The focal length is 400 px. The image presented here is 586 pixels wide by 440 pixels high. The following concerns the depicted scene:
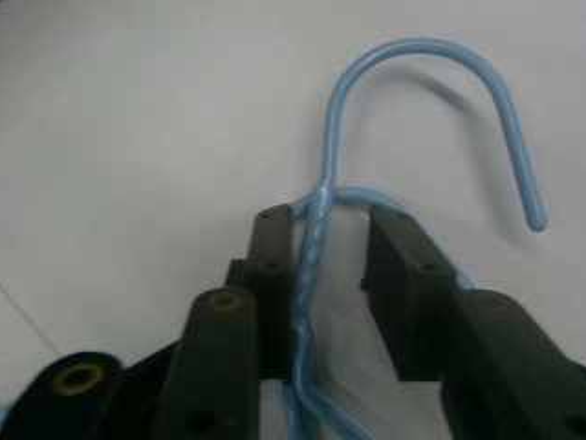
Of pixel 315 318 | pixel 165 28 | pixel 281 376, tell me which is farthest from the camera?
pixel 165 28

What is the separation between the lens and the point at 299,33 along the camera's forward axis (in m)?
0.127

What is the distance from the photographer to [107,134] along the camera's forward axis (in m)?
0.126

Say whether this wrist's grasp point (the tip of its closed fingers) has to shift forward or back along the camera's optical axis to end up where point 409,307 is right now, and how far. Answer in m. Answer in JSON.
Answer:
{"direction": "back", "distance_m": 0.042}

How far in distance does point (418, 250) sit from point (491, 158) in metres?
0.056

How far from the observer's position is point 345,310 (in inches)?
4.30

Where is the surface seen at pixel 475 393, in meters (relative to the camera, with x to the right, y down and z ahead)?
(0.028, 0.027, 0.061)

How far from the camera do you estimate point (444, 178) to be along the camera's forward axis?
11.4 cm

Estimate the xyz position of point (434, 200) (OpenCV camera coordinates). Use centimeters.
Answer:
(4.0, -0.5, 11.3)

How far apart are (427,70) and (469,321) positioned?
0.085 metres

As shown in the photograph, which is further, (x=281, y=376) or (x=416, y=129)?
(x=416, y=129)

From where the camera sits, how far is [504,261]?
0.108 metres

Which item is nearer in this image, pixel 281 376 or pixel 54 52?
pixel 281 376

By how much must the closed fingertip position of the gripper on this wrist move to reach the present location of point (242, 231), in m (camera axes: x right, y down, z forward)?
(-0.024, -0.003, 0.004)

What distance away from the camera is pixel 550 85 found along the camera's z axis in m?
0.116

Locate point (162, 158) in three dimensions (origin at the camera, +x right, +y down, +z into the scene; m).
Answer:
(-0.040, -0.019, 0.123)

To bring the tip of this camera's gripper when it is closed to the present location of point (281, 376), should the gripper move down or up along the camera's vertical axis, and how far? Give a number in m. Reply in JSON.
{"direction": "down", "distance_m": 0.023}

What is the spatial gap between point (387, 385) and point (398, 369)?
31 millimetres

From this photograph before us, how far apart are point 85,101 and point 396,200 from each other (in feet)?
0.341

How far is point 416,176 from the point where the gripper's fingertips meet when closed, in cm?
3.2

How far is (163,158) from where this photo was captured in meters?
0.123

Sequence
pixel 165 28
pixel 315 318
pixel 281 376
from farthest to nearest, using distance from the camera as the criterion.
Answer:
pixel 165 28 > pixel 315 318 > pixel 281 376

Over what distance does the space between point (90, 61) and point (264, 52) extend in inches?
2.31

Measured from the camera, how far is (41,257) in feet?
0.396

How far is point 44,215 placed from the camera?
12.3 cm

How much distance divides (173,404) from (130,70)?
0.379ft

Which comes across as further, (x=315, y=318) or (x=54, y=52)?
(x=54, y=52)
